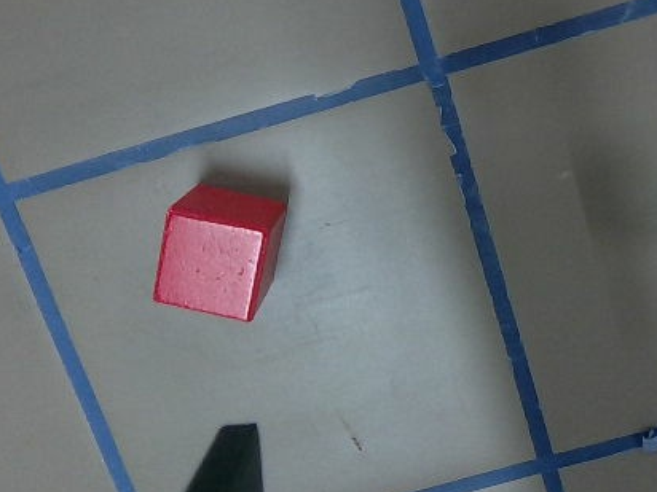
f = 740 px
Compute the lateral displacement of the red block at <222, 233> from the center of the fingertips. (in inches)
Maybe 4.3 inches left.

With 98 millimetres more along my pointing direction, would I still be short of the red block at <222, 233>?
yes

